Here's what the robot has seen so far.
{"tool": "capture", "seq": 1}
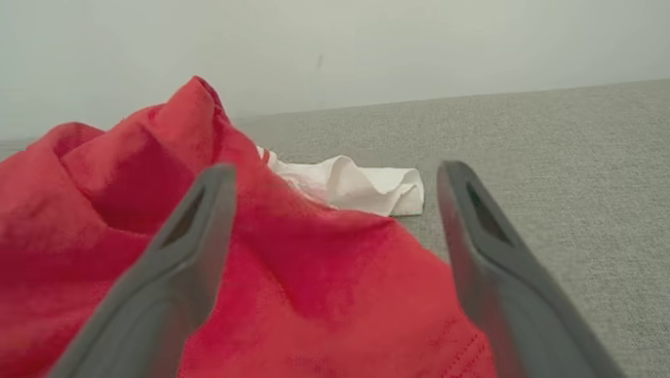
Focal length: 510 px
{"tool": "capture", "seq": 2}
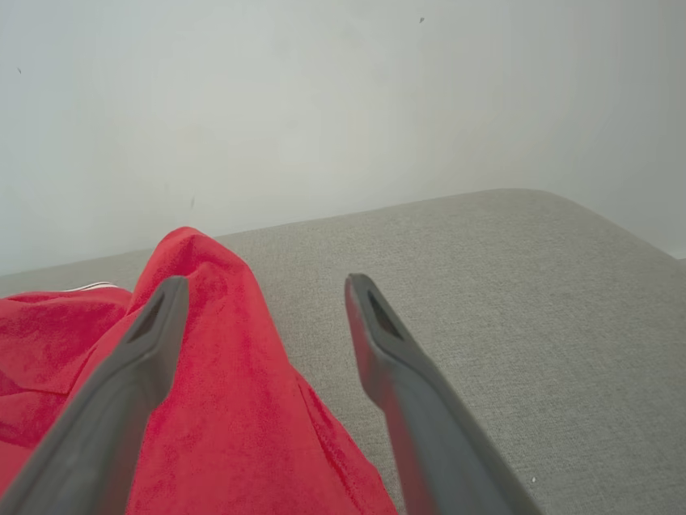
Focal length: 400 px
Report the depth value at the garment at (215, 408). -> around 23.6 centimetres
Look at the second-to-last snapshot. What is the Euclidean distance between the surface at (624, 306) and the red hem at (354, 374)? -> around 12.2 centimetres
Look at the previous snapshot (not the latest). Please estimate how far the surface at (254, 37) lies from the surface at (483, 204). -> around 55.2 centimetres
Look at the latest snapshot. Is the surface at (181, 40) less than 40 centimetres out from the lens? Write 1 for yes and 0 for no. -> 0
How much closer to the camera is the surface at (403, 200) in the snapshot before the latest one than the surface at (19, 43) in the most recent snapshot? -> 20.4 centimetres
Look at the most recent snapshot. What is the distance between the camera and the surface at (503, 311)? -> around 32.5 centimetres
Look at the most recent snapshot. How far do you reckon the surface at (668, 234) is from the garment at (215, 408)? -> around 85.3 centimetres
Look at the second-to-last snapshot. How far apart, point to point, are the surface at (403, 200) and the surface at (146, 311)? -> around 22.8 centimetres
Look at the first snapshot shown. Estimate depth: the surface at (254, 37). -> around 60.3 centimetres
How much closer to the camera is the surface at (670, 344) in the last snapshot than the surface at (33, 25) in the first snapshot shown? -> 35.1 centimetres
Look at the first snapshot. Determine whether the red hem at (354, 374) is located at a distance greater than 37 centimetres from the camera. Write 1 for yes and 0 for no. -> 0
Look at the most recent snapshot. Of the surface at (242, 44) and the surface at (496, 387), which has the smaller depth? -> the surface at (496, 387)
